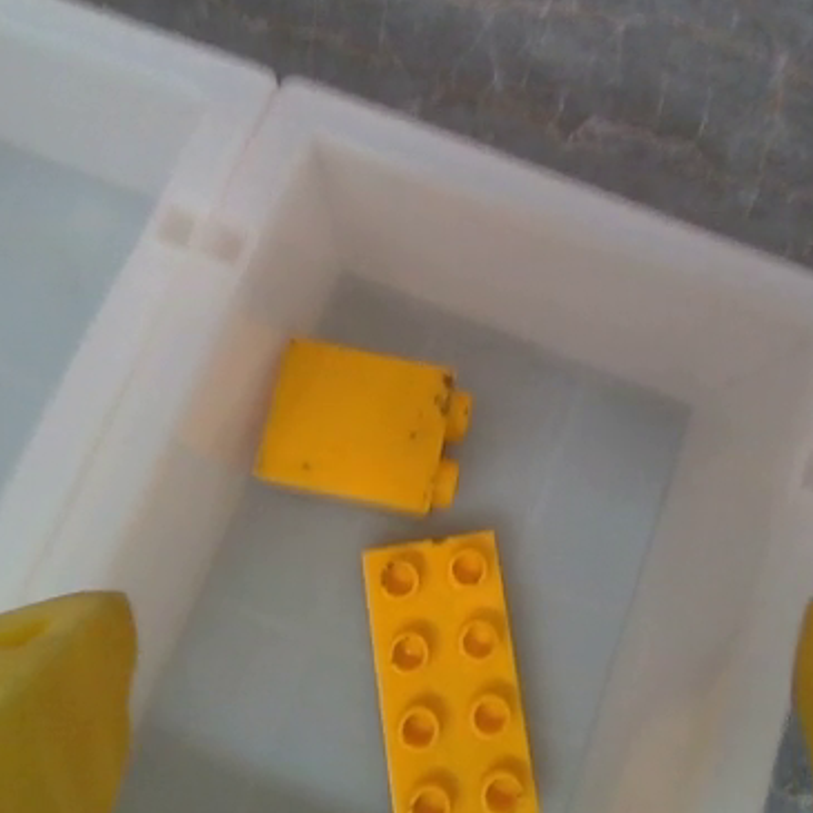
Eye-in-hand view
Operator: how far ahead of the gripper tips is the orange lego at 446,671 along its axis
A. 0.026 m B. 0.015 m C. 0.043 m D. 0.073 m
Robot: D. 0.073 m
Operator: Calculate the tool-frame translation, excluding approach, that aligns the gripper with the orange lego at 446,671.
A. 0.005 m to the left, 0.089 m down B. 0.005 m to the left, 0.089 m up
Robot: A. 0.005 m to the left, 0.089 m down
